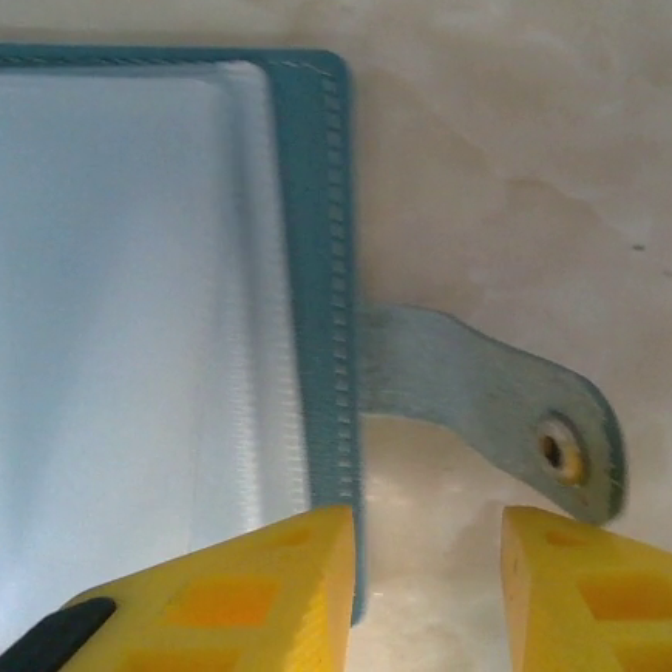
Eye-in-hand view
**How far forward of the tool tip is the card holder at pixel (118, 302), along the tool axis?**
0.021 m

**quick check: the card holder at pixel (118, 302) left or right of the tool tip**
left

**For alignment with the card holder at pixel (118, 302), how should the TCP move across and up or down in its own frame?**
0.051 m to the left; 0.030 m up

